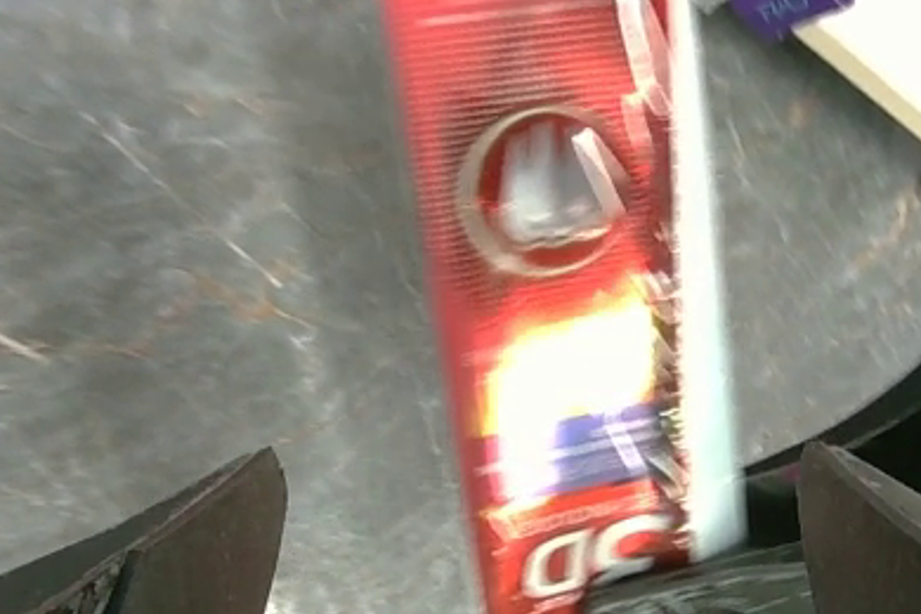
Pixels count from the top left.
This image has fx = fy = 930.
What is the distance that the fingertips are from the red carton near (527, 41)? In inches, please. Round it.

3 inches

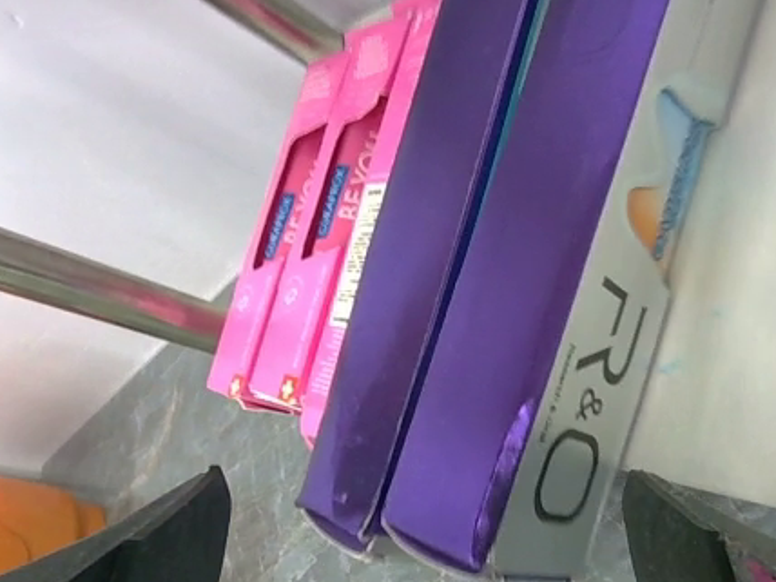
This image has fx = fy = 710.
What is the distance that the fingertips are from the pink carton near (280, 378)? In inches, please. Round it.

6 inches

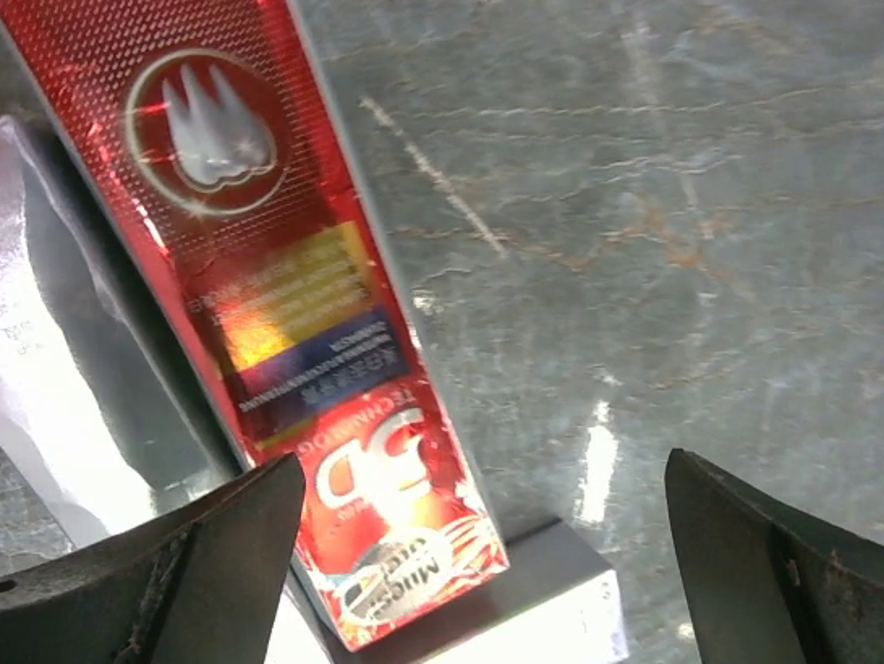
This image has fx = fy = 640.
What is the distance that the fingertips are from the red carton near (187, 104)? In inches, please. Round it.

4 inches

